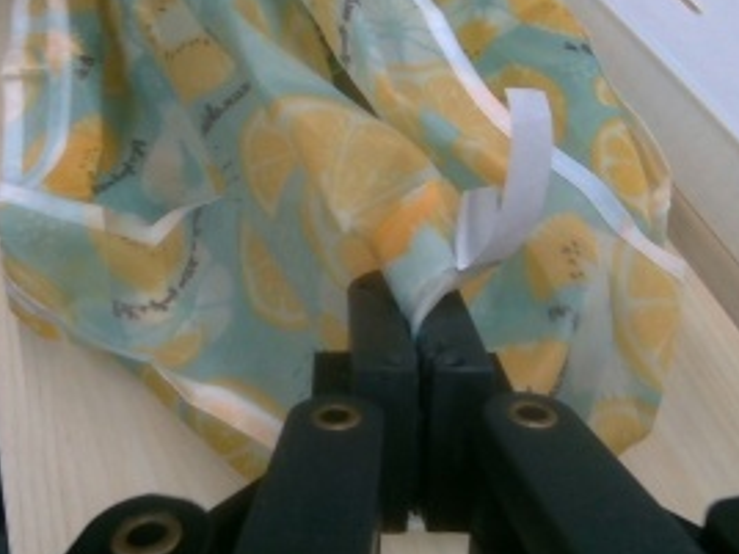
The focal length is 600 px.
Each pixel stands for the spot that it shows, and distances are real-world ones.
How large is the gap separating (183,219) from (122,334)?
3.8 centimetres

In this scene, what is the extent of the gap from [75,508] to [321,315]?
4.21 inches

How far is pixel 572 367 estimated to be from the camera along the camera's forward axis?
14.2 cm

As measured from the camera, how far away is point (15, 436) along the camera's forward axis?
18.3cm

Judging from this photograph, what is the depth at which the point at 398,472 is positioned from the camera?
0.08 m

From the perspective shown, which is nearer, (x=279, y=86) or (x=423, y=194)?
(x=423, y=194)

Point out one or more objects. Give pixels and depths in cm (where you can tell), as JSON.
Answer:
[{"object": "fabric", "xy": [365, 180], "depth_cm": 10.4}, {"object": "white tag", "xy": [508, 194]}]

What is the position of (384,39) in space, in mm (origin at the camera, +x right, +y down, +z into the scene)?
(3, -51, 129)

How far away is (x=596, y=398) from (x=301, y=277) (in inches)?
3.18

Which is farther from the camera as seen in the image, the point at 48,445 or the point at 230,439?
the point at 48,445

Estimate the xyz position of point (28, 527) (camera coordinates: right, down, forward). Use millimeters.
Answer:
(-100, 74, 170)

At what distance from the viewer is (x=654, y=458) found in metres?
0.18

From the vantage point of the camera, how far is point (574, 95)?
0.17 m

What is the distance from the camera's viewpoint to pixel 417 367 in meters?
0.08

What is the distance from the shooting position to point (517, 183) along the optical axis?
0.09 m

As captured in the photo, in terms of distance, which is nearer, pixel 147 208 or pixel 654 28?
pixel 147 208

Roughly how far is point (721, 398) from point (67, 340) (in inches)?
8.35

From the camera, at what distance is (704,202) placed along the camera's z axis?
21.4 centimetres
